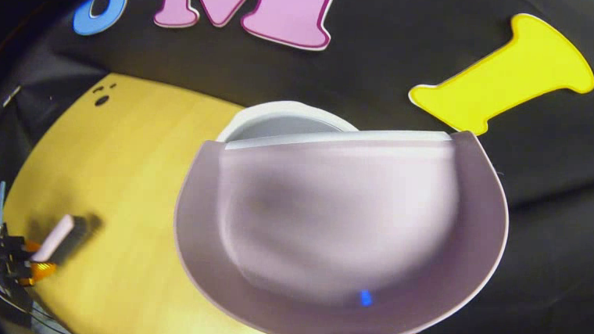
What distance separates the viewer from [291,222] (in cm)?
16.9

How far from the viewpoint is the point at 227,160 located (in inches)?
7.71

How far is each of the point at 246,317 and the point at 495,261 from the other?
14.1cm

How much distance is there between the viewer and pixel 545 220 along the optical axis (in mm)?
352

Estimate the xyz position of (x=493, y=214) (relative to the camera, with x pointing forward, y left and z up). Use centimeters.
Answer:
(11.7, -12.0, -2.8)

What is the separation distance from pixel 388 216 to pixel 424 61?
302 millimetres

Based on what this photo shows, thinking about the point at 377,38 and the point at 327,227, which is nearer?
the point at 327,227

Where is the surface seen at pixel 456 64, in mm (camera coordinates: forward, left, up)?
(287, -218, 187)

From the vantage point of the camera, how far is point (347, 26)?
322 mm

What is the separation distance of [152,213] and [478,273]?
1.826 feet

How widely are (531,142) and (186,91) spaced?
0.874m

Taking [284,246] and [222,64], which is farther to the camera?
[222,64]

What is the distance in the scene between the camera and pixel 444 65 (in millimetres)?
302

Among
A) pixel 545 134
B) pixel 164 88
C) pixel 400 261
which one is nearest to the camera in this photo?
pixel 400 261

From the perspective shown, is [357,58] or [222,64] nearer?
[357,58]

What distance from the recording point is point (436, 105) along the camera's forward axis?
0.375 metres

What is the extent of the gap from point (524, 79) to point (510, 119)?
3.94 inches

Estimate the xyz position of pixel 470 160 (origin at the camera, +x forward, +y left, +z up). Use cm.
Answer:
(15.2, -12.5, 1.1)

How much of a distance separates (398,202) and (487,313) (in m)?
0.595

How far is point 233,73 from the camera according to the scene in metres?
0.521

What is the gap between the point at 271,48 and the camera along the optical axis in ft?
1.354

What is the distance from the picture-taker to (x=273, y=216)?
0.568 ft

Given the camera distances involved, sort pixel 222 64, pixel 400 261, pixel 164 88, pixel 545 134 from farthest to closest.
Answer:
pixel 164 88
pixel 222 64
pixel 545 134
pixel 400 261
